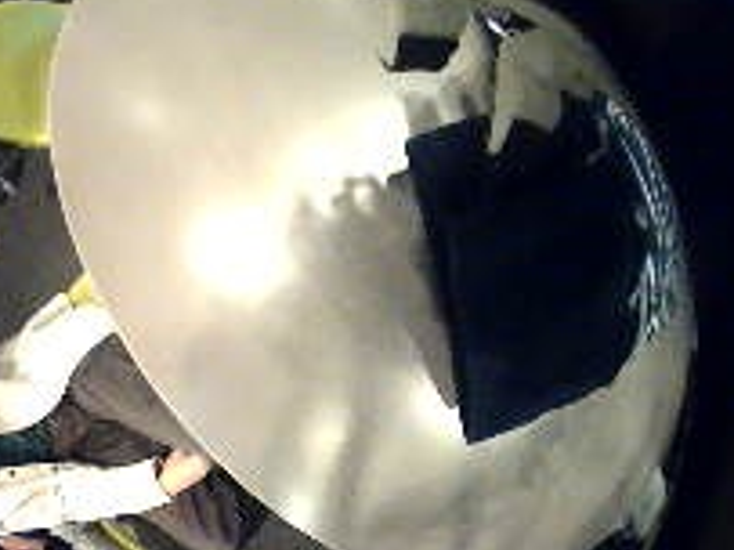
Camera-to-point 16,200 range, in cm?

It's about 71.0 cm away.

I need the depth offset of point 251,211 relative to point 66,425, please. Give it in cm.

About -12.0 cm.

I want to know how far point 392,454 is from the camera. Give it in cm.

It's about 14.0 cm away.

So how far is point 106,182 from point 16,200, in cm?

It comes to 197.0 cm.

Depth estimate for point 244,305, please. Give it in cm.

12.8 cm.

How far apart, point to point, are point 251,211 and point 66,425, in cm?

I get 61.9 cm.

